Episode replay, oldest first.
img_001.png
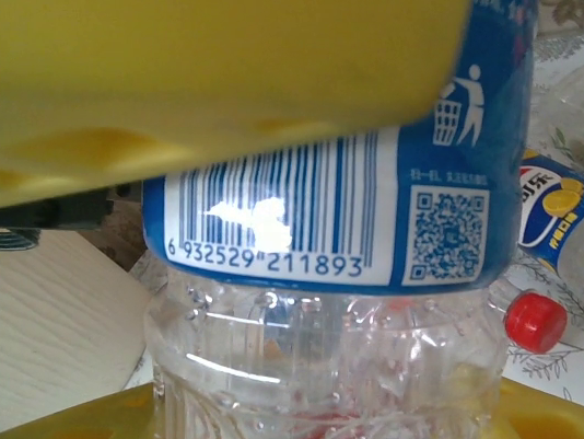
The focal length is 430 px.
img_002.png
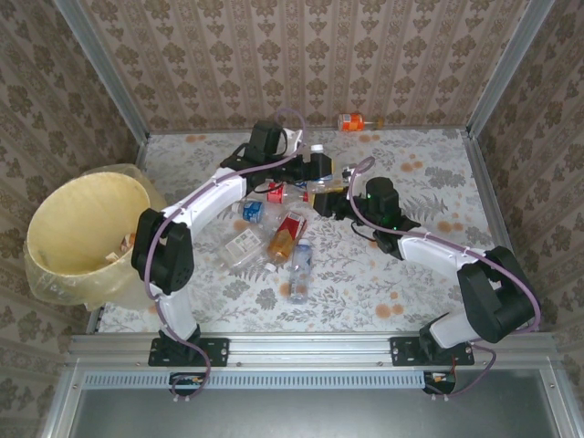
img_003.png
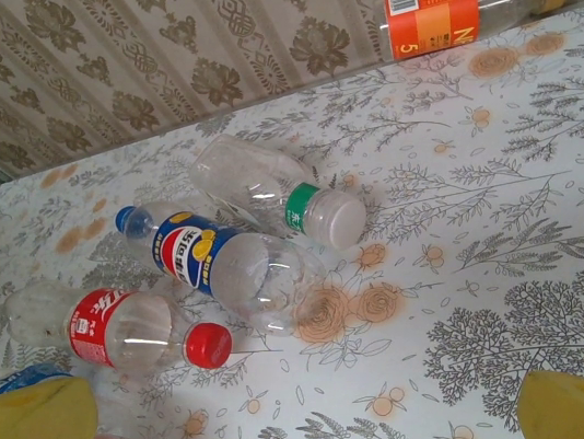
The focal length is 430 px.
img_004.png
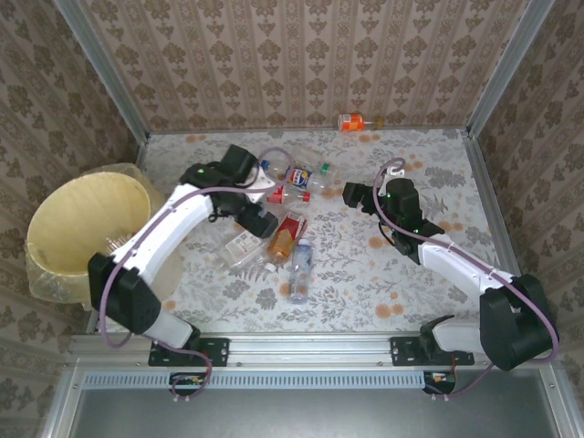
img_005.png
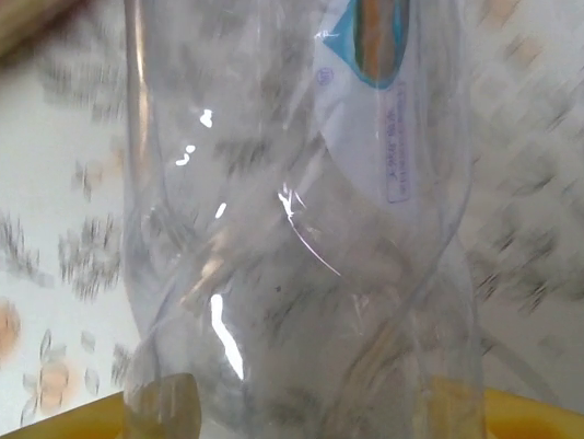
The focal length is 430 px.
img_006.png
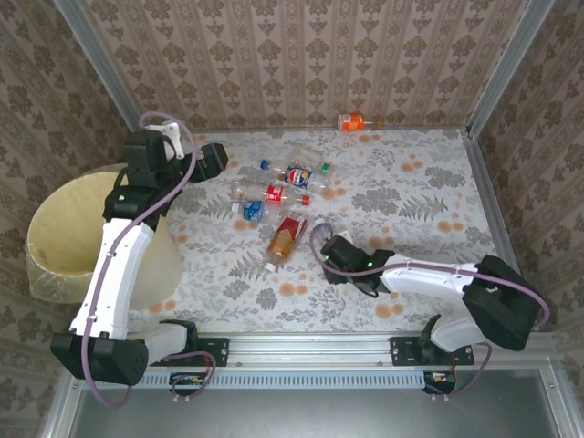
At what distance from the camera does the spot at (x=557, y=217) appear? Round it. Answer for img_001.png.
about 23 cm
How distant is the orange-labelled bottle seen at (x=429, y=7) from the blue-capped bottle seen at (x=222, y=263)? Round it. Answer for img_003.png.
about 28 cm
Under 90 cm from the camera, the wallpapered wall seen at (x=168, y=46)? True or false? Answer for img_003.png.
true
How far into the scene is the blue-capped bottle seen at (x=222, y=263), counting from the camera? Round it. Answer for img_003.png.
about 29 cm
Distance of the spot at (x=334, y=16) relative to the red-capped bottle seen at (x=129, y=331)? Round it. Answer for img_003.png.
about 36 cm
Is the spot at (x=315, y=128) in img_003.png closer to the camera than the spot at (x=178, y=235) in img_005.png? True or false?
false
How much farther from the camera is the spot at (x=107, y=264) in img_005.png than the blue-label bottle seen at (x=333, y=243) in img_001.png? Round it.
7 cm
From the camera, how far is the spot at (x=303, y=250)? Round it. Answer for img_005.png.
about 13 cm
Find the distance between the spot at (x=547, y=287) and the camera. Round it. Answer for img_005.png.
about 13 cm
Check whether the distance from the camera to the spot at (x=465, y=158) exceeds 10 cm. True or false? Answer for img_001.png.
false
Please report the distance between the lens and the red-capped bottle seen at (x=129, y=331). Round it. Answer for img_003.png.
about 31 cm
